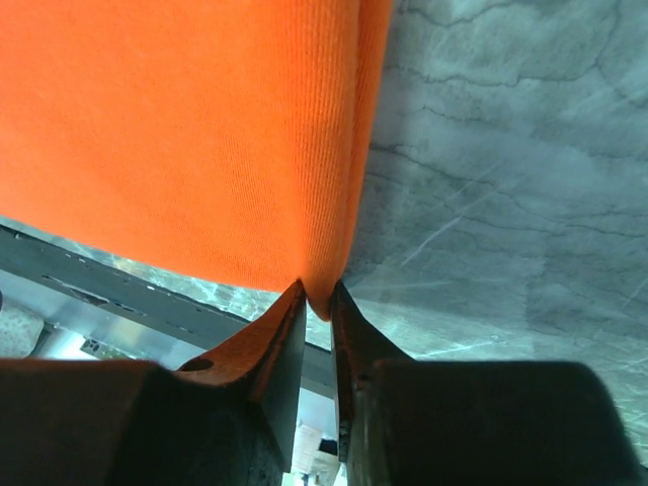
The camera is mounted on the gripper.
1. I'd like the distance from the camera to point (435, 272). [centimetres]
11.7cm
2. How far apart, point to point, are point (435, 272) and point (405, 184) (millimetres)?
37mm
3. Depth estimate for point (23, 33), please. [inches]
3.2in
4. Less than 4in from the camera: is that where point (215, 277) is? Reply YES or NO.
NO
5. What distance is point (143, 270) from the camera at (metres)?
0.227m
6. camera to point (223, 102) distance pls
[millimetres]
82mm
